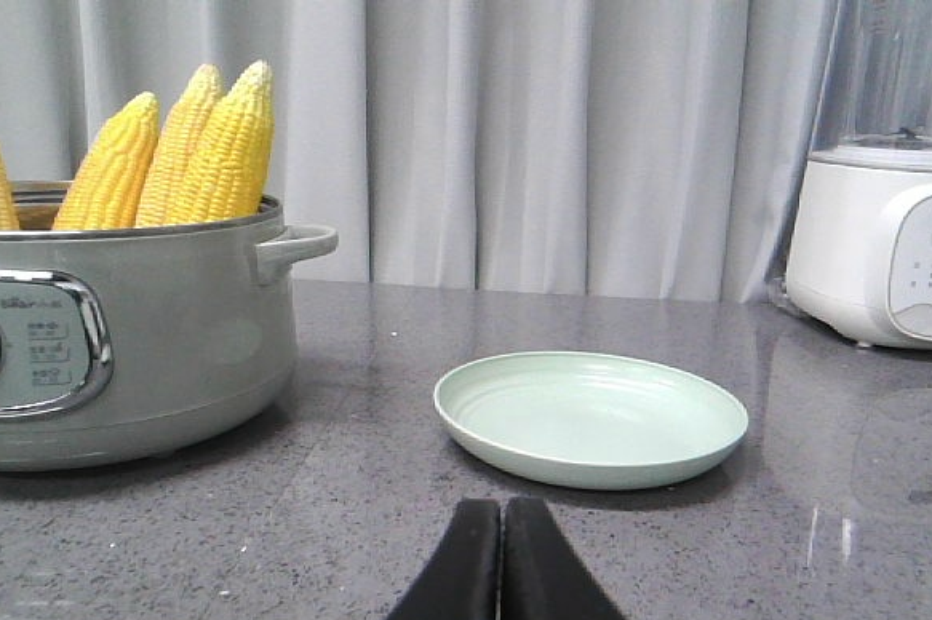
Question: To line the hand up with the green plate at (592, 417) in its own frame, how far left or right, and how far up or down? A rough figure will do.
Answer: The gripper should go 2 in right and 6 in down.

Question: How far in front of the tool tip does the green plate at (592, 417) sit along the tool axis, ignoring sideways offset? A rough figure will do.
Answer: About 15 in.

